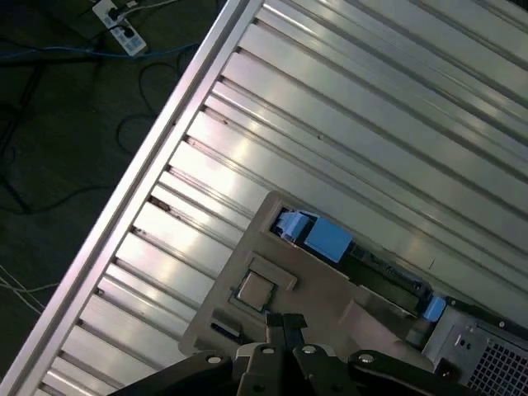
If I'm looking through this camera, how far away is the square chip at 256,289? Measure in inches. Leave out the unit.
14
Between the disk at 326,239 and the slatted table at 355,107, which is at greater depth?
slatted table
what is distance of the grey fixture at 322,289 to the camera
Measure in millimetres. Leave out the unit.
364
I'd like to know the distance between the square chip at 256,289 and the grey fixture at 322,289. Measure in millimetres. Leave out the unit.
74
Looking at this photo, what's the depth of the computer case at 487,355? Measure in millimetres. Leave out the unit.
302
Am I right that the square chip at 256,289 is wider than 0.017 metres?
Yes.
